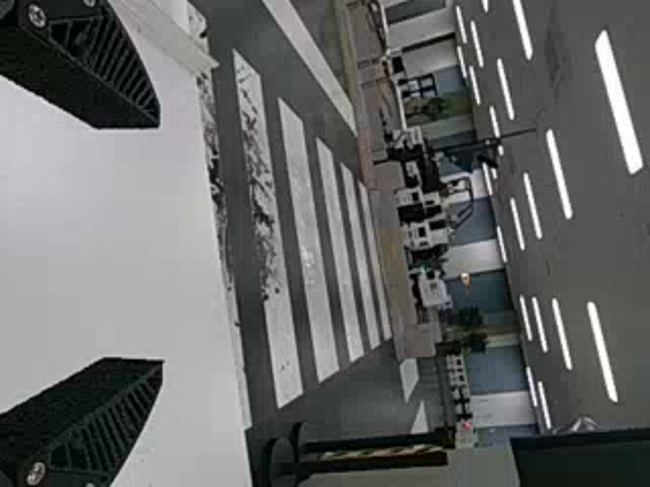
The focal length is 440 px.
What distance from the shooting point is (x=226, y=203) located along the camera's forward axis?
2.37 meters

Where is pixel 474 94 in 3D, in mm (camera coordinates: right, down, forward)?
(4324, -4329, 12721)

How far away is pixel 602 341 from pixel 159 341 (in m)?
6.38

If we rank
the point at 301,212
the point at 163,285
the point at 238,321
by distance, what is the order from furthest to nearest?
the point at 301,212 > the point at 238,321 > the point at 163,285

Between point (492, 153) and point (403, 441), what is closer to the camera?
point (403, 441)

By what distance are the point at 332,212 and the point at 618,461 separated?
340.9 centimetres

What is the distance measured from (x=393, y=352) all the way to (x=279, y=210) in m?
3.89

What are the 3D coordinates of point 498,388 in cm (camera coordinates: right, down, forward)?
(560.1, 469.0, 1419.8)

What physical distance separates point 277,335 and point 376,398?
2.54 meters

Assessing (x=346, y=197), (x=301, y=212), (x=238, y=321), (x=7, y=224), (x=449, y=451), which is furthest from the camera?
(x=346, y=197)

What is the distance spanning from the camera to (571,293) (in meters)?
6.77

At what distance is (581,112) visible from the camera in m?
4.82

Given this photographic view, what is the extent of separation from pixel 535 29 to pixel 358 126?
276.2 cm

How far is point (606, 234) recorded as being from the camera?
15.594 ft

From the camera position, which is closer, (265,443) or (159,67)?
(159,67)

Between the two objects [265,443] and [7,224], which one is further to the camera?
[265,443]

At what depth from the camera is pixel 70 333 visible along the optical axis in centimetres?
42.0

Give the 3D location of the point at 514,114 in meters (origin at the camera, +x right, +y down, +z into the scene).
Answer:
(3.560, -2.421, 8.230)

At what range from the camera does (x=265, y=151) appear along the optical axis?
304.5cm

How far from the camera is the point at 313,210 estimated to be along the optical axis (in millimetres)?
3884

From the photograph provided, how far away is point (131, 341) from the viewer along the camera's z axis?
19.38 inches

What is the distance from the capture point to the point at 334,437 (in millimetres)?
3293

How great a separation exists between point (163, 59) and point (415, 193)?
8957mm
